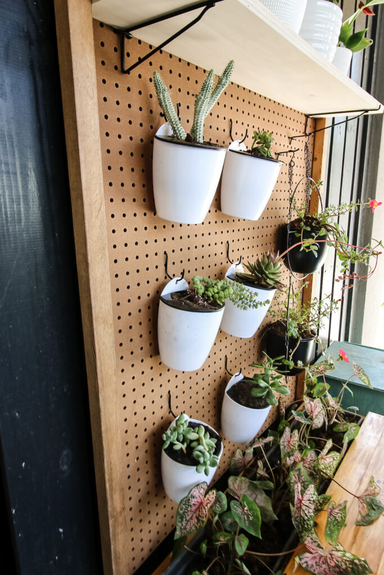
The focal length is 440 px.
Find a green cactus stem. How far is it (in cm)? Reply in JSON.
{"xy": [168, 106], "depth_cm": 69.5}
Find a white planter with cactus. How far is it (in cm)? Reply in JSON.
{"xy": [187, 156], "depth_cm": 67.1}
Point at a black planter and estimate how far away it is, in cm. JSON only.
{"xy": [302, 255], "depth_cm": 113.0}
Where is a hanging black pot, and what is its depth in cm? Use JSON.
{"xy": [281, 348], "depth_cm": 116.5}
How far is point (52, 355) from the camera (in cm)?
66.7
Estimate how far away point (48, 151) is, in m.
0.62
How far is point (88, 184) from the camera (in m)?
0.61
